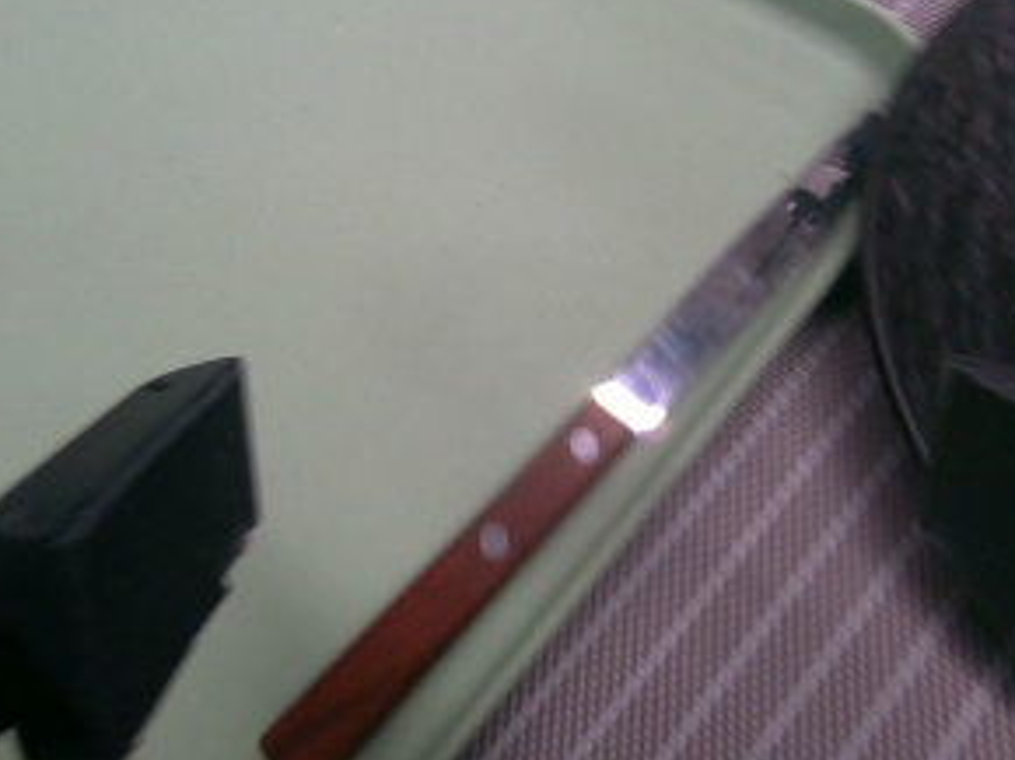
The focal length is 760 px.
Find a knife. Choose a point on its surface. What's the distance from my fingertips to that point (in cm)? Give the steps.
Where the fingertips would meet: at (576, 404), depth ≈ 11.2 cm
Knife: at (341, 709), depth ≈ 15.8 cm
Forward = object depth - fingertip depth = 15.8 - 11.2 = 4.6 cm
Right of the fingertips ≈ -4.5 cm
Down from the fingertips ≈ 6.7 cm
Straight-line distance = √(forward² + right² + down²) = √(4.6² + (-4.5)² + 6.7²) = 9.3 cm
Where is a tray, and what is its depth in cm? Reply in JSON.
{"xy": [376, 159], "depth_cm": 20.9}
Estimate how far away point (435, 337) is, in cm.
18.8
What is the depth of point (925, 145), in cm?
16.7
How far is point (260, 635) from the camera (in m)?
0.17
